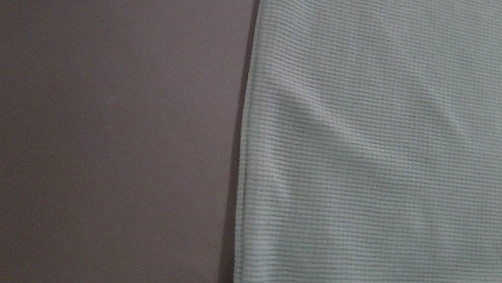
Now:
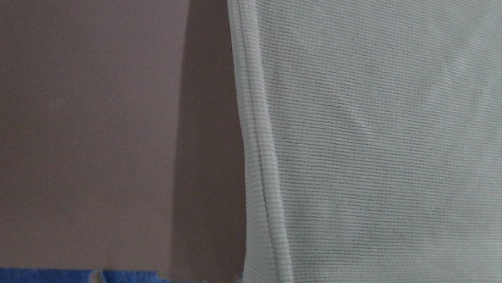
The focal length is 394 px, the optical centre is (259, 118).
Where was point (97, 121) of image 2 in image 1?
[159, 119]
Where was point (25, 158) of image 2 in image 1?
[79, 161]
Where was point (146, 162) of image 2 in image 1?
[213, 166]
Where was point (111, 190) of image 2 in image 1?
[174, 199]
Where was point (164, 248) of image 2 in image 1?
[235, 269]
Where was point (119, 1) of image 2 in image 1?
out of view
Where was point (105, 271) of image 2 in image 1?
out of view
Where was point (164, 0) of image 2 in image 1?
out of view
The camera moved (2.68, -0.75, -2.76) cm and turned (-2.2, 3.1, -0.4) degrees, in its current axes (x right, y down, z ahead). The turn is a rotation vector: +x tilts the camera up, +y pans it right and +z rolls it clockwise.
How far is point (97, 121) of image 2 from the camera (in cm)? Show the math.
Same point in image 1: (159, 119)
Lens distortion: small
Corrected for the turn = (159, 119) rotated by (2.2, -3.1, 0.4) degrees = (136, 103)
Shift in x = 136 - 97 = 39 px
Pixels from centre = 136 - 259 = -123 px
Depth = (focal length * move right - pixels from centre * move ahead) / shift = (394 * 2.68 - (-123) * (-2.76)) / 39 = (1055.92 - 339.48) / 39 = 716.44 / 39 = 18.4 cm
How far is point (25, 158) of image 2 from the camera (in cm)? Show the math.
Same point in image 1: (79, 161)
Lens distortion: small
Corrected for the turn = (79, 161) rotated by (2.2, -3.1, 0.4) degrees = (53, 145)
Shift in x = 53 - 25 = 28 px
Pixels from centre = 53 - 259 = -206 px
Depth = (focal length * move right - pixels from centre * move ahead) / shift = (394 * 2.68 - (-206) * (-2.76)) / 28 = (1055.92 - 568.56) / 28 = 487.36 / 28 = 17.4 cm
